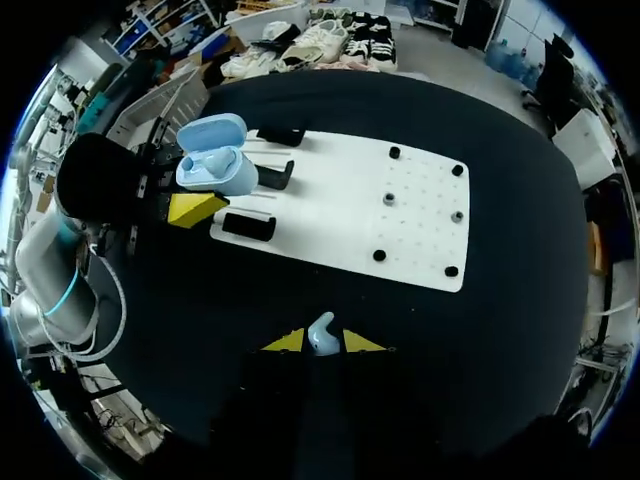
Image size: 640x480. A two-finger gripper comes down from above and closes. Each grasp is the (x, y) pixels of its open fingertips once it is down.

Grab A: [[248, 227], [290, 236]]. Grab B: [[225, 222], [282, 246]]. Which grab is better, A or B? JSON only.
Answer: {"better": "B", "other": "finger_hits_object"}

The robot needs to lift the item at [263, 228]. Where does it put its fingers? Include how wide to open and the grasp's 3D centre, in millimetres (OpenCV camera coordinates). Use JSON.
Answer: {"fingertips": [[249, 249], [258, 210]], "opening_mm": 44, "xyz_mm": [-77, -23, 222]}

